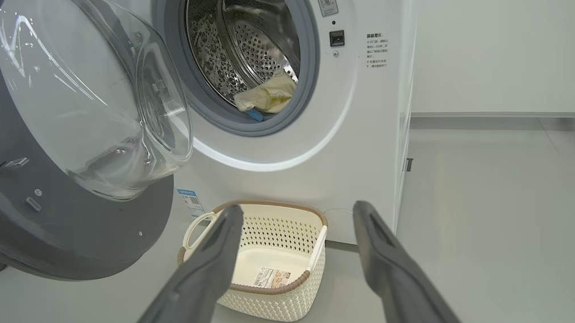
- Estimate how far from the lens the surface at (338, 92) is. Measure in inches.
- 18 inches
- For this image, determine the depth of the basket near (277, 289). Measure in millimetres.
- 418 millimetres
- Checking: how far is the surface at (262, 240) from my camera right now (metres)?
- 0.67 metres
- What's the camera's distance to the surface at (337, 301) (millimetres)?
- 520 millimetres
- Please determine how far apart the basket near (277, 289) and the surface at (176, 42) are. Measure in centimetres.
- 48 centimetres
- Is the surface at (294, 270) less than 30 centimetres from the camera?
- nope
